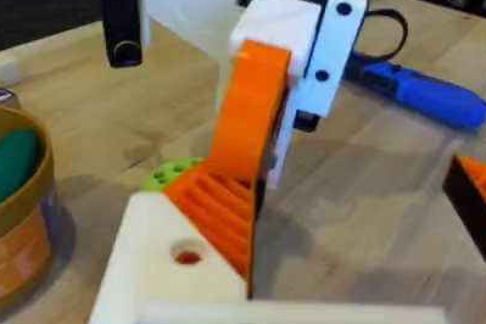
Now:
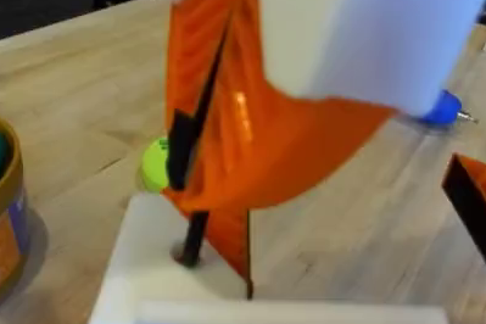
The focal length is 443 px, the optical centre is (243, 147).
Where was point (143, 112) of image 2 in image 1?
[168, 112]
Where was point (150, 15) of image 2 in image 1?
hidden
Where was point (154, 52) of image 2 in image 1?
[179, 54]
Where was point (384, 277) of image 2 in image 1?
[408, 280]
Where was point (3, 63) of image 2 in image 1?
[34, 64]
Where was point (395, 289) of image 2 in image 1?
[419, 292]
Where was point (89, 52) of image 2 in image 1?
hidden
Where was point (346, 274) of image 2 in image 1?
[369, 276]
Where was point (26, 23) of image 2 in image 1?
[55, 25]
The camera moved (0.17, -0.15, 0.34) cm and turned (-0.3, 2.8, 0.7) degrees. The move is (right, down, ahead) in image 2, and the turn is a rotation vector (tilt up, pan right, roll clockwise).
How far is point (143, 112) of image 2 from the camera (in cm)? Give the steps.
In image 1: (168, 112)
Lens distortion: small
Corrected for the turn = (168, 112) rotated by (0.3, -2.8, -0.7) degrees = (145, 110)
Parallax in x = 145 - 143 = 2 px, too small to triangulate
Estimated depth ≈ 50.8 cm
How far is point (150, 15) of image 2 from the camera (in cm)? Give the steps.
In image 1: hidden, so can't triangulate
Estimated depth ≈ 73.7 cm
